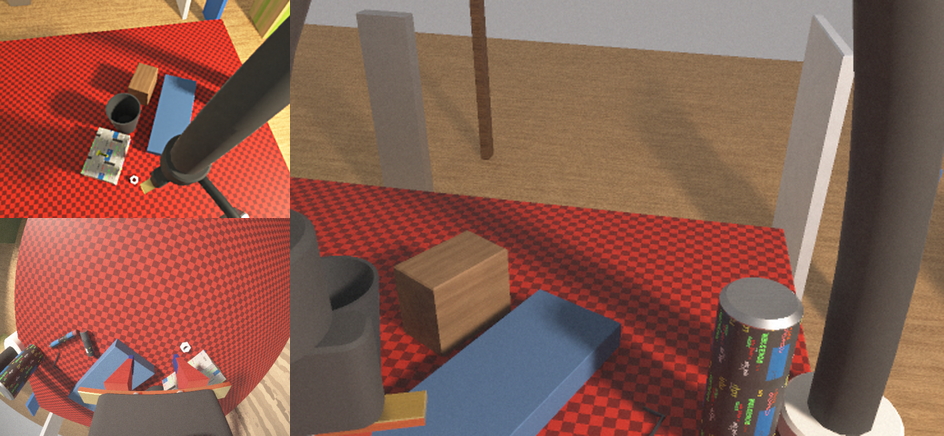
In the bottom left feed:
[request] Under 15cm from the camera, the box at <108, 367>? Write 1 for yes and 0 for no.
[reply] 0
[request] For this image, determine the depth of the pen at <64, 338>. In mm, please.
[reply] 213mm
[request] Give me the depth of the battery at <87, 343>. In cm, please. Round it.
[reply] 21cm
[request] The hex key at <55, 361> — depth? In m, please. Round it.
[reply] 0.25m
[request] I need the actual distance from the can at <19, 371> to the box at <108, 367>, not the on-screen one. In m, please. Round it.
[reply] 0.18m
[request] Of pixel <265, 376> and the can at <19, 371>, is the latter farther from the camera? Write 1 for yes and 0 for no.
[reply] 0
